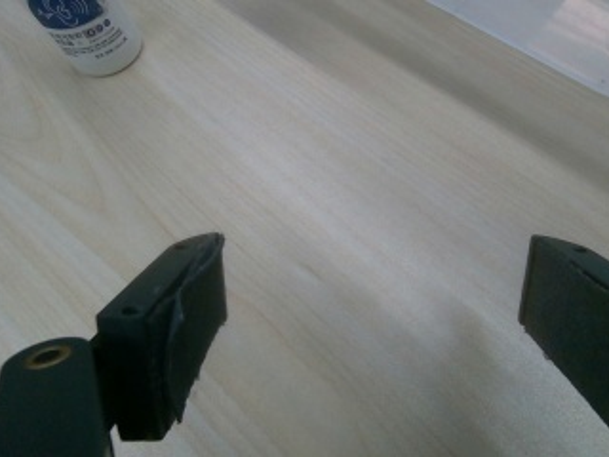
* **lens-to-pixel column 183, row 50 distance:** 0.183 m.
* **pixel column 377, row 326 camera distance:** 0.120 m.
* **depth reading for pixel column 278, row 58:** 0.174 m.
